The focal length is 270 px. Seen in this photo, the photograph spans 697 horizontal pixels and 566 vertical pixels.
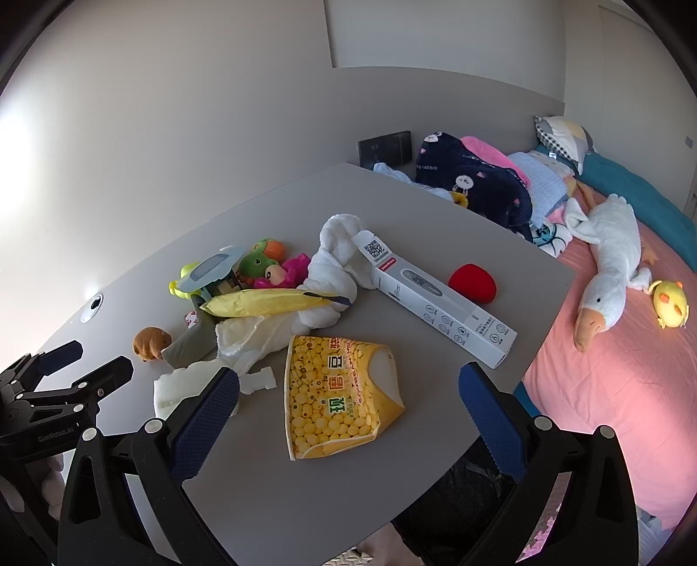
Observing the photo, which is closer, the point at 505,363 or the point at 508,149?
the point at 505,363

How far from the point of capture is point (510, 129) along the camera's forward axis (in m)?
0.920

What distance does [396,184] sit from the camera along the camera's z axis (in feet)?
1.441

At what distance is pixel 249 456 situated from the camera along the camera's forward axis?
0.164 metres

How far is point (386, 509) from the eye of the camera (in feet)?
0.437

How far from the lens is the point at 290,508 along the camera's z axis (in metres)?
0.137

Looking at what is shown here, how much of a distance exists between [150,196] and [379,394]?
44.4cm

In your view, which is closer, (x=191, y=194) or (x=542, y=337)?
(x=542, y=337)

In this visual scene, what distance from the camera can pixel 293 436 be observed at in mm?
161

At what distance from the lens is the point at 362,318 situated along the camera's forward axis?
24.6 centimetres

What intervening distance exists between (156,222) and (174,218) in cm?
3.5

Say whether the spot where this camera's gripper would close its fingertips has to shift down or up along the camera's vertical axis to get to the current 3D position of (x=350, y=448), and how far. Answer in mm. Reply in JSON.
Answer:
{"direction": "down", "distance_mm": 74}

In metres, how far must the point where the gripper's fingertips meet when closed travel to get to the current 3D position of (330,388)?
0.069

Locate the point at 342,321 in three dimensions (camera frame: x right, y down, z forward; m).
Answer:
(-0.005, 0.026, 0.246)

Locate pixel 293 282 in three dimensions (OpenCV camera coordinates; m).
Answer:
(-0.051, -0.009, 0.244)

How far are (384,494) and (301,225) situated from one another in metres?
0.336

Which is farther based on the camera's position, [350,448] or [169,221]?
[169,221]

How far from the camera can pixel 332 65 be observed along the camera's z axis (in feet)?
1.252

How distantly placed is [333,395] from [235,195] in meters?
0.406

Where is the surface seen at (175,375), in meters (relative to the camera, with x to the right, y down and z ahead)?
(-0.142, 0.068, 0.179)

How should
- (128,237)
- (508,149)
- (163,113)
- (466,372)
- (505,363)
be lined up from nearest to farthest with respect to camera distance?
(466,372)
(505,363)
(163,113)
(128,237)
(508,149)

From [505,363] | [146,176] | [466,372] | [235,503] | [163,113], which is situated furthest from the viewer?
[146,176]

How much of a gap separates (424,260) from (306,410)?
0.672 feet

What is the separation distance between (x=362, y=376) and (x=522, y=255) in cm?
26.2

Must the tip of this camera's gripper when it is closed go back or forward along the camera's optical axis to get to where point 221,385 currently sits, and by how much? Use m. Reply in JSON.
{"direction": "back", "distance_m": 0.042}

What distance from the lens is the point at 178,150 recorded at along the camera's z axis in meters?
0.320

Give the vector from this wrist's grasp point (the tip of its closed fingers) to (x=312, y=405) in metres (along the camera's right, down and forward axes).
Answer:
(-0.026, 0.044, 0.050)
